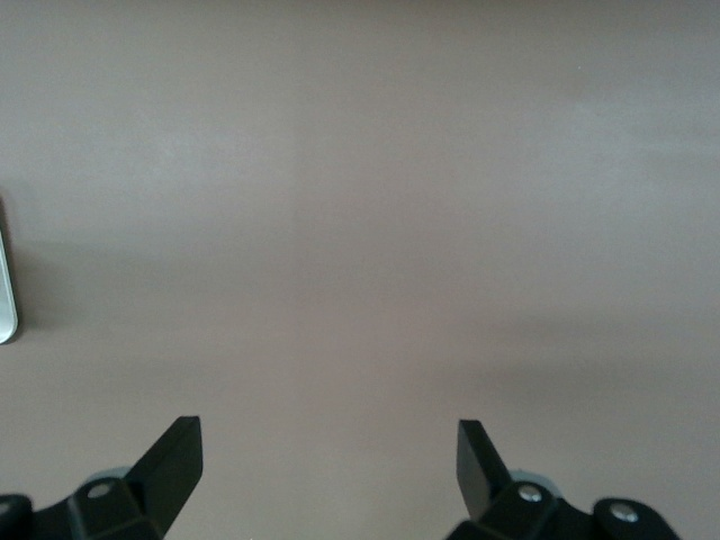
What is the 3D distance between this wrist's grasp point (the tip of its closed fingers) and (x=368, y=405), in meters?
0.46

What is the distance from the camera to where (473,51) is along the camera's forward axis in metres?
0.54

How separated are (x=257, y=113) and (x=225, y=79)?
5.7 cm

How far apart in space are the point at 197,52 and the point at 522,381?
0.60m

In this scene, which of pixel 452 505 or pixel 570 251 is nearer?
pixel 570 251

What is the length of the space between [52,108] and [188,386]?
402 mm

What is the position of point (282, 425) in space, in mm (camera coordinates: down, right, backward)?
(215, -111, -606)

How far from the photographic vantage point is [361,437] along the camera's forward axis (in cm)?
60.7

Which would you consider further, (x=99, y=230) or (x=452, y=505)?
(x=452, y=505)

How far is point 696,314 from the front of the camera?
0.58 metres

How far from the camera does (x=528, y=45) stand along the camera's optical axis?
0.54 meters

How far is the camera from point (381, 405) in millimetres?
600

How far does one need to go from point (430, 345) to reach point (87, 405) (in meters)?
0.48

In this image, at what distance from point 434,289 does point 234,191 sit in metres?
0.29

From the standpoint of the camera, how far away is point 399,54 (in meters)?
0.54

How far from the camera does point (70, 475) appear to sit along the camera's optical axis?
2.027 feet

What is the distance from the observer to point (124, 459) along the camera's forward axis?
614 mm

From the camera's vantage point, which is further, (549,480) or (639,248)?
(549,480)

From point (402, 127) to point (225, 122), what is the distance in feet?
0.74

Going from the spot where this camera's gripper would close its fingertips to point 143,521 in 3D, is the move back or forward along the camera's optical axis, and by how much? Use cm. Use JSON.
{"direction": "back", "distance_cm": 7.2}

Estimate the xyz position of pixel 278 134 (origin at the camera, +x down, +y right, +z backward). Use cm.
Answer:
(-17.5, -10.7, -55.2)

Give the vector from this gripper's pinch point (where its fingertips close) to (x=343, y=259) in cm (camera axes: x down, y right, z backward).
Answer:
(-7.6, -1.4, -41.0)

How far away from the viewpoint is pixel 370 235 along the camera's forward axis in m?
0.57

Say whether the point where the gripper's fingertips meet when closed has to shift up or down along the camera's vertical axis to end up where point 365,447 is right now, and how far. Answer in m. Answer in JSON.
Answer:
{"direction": "down", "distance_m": 0.186}

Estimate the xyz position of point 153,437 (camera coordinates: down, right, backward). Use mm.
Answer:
(233, -295, -610)
